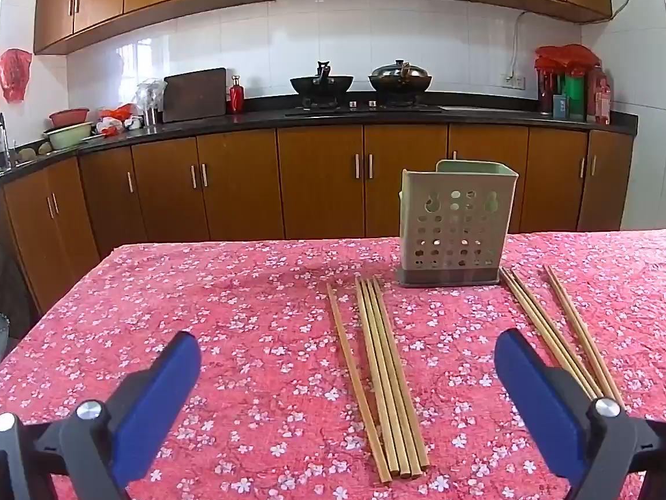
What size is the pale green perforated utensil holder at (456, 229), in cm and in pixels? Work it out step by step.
Actual size ≈ 15.2 cm
Opposite edges: (455, 286), (459, 160)
Apparent size = √((459 − 455)² + (286 − 160)²) = 126 px
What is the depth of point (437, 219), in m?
0.379
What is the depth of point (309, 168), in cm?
149.3
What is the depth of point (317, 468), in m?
0.195
